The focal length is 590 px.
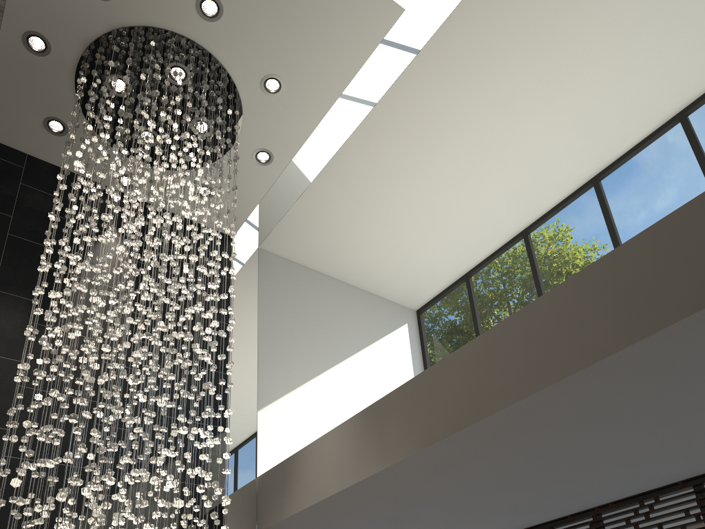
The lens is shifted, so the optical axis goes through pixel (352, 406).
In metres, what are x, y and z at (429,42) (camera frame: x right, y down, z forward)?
(0.59, -2.79, 4.54)

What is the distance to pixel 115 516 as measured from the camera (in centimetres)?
318

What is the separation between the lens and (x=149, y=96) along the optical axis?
4.67 m

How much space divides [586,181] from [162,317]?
432 centimetres

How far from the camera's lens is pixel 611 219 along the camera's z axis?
5.59 m

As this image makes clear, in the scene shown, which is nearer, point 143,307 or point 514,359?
point 514,359

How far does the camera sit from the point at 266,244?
6420 mm

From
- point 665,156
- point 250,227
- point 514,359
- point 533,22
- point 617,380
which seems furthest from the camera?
point 250,227

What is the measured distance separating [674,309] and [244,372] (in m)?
3.97

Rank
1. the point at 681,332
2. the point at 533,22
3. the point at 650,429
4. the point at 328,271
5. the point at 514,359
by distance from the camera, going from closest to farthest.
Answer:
the point at 681,332, the point at 514,359, the point at 650,429, the point at 533,22, the point at 328,271

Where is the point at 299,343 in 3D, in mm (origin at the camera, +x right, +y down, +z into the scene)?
(-562, -672, 6255)

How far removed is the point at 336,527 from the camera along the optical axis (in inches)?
201

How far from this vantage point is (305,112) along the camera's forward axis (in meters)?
5.01

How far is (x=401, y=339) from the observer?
24.0ft

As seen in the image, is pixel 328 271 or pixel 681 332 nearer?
pixel 681 332

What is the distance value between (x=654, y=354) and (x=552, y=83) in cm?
331

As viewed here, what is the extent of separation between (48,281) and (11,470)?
163 centimetres

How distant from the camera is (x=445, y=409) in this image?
11.5 ft

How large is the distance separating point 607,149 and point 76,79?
464cm

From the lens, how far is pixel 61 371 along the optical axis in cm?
358

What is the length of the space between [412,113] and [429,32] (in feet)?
2.30

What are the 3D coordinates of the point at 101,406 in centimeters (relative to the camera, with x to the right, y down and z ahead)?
(-155, 0, 368)

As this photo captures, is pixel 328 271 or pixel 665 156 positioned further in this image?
pixel 328 271
